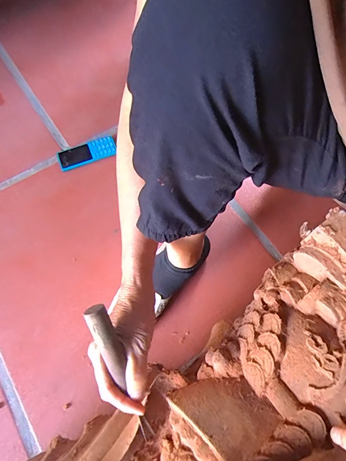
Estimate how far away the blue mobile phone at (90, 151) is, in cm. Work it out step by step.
Edge pixels: (58, 162), (116, 143)
Real size parallel to the image plane ~ 13.5 cm
Apparent size = sqrt((116 - 58)**2 + (162 - 143)**2) = 61 px
Focal length ~ 290 px
Depth = focal length * real size / apparent size = 290 * 13.5 / 61 = 64.2 cm
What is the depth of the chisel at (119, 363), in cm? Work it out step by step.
Edge pixels: (91, 306), (151, 436)
Real size parallel to the image plane ~ 15.3 cm
Apparent size = sqrt((151 - 91)**2 + (436 - 306)**2) = 143 px
Depth = focal length * real size / apparent size = 290 * 15.3 / 143 = 31.0 cm
